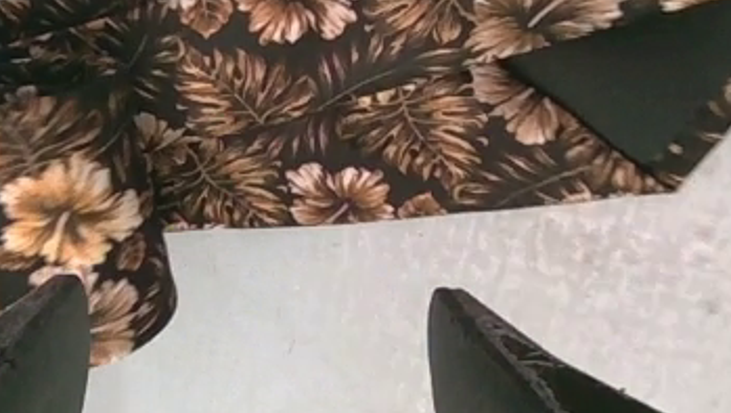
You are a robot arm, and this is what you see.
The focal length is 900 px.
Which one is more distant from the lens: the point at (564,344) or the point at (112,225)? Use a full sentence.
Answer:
Between the point at (564,344) and the point at (112,225), the object deeper in the scene is the point at (564,344).
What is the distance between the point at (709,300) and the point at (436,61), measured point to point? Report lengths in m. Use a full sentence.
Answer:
A string stretched from the point at (709,300) to the point at (436,61) would measure 0.090 m.
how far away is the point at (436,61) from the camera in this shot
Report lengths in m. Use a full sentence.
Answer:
Relative to the camera, the point at (436,61) sits at a depth of 0.190 m.
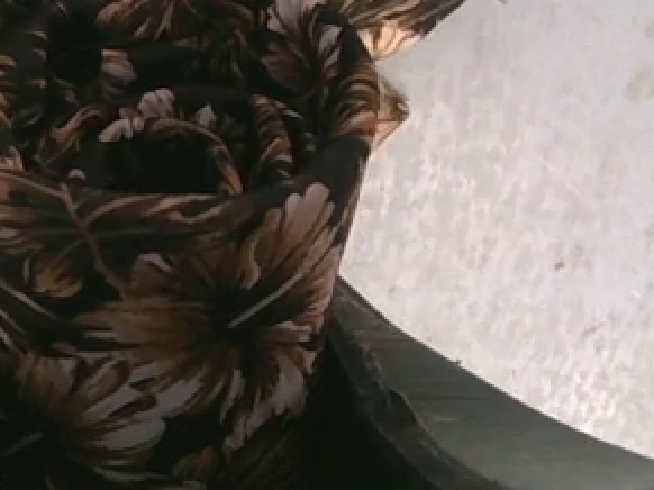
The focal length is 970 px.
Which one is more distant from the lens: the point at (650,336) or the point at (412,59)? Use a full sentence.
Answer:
Between the point at (650,336) and the point at (412,59), the object deeper in the scene is the point at (650,336).
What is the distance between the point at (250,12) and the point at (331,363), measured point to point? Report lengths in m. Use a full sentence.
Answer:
A string stretched from the point at (250,12) to the point at (331,363) would measure 0.047 m.
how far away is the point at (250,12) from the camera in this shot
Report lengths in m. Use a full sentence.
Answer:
Relative to the camera, the point at (250,12) sits at a depth of 0.126 m.
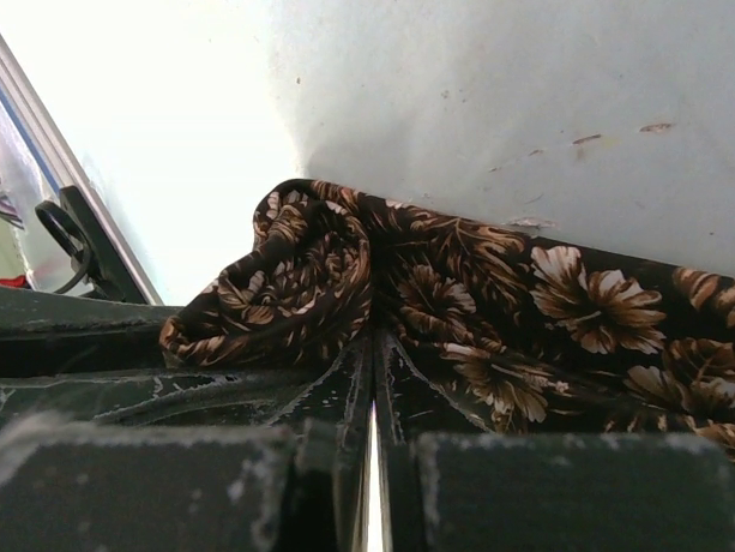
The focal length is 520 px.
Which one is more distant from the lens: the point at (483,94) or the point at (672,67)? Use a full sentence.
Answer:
Between the point at (483,94) and the point at (672,67), the object deeper in the scene is the point at (483,94).
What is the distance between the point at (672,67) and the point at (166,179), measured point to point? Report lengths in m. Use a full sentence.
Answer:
A string stretched from the point at (672,67) to the point at (166,179) would measure 0.208 m.
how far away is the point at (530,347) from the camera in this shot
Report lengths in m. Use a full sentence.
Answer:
Relative to the camera, the point at (530,347) sits at a depth of 0.109 m.
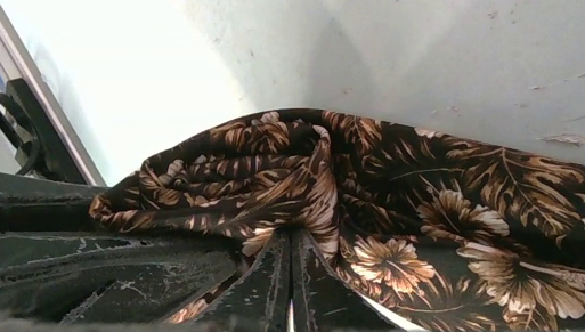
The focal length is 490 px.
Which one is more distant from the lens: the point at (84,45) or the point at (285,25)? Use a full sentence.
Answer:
Between the point at (84,45) and the point at (285,25), the object deeper in the scene is the point at (84,45).
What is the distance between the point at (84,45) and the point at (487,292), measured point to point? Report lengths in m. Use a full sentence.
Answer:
A string stretched from the point at (84,45) to the point at (487,292) would measure 0.224 m.
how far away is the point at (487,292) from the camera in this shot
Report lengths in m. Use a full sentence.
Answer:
Relative to the camera, the point at (487,292) sits at a depth of 0.119 m.
